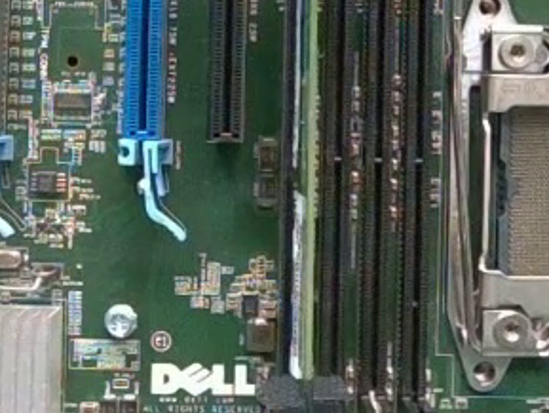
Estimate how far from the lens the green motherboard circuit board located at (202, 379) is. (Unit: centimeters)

19.6

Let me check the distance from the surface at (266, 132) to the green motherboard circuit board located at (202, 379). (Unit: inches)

2.6

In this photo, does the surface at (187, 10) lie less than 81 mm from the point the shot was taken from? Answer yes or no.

no

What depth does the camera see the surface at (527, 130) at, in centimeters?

19.0

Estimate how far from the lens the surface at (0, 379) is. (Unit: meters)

0.187

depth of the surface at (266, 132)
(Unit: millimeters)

191

